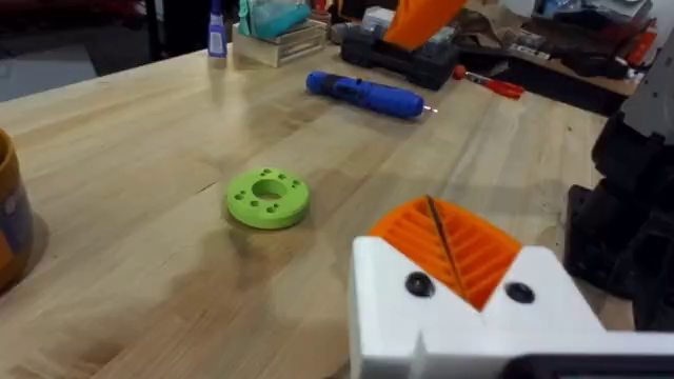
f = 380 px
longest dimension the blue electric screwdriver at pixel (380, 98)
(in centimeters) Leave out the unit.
21.0
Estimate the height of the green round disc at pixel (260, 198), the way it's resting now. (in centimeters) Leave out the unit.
2.2
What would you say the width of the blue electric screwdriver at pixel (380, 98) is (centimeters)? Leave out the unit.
4.4
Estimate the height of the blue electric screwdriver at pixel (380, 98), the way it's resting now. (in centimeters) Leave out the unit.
4.2
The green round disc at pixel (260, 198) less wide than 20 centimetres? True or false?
True.
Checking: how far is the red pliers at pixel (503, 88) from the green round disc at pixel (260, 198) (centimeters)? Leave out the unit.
66.3
